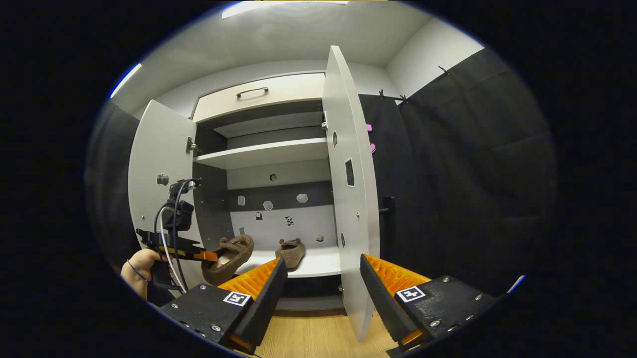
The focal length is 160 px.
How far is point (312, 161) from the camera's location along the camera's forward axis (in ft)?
2.504

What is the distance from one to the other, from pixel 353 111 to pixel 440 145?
95.5 centimetres

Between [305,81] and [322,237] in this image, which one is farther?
[322,237]

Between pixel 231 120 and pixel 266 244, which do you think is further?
pixel 266 244

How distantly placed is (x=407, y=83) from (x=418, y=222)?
1.830 meters

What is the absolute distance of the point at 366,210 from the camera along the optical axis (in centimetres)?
17.9

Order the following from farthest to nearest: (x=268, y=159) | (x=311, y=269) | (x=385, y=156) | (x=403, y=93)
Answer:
1. (x=403, y=93)
2. (x=385, y=156)
3. (x=268, y=159)
4. (x=311, y=269)

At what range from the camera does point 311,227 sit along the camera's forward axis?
73.0 cm

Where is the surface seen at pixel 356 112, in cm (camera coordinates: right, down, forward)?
(4.9, -10.5, 18.8)

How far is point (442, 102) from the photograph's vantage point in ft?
2.247

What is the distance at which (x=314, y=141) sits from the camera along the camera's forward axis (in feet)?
1.619

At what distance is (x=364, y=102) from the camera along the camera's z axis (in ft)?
3.425

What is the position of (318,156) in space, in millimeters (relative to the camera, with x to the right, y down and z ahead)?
(-4, -132, 707)

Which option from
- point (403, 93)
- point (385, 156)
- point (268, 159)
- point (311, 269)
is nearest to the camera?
point (311, 269)

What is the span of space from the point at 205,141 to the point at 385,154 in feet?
3.303

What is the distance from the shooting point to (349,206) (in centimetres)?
25.7

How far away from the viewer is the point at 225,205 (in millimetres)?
685

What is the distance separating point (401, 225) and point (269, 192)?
2.651 ft

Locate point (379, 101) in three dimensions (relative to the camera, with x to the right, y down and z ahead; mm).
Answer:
(484, -737, 1056)

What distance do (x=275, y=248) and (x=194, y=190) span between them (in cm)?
49.0

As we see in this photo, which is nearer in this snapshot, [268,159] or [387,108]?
[268,159]

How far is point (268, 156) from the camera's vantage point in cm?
59.0

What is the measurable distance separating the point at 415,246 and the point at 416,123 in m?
1.000
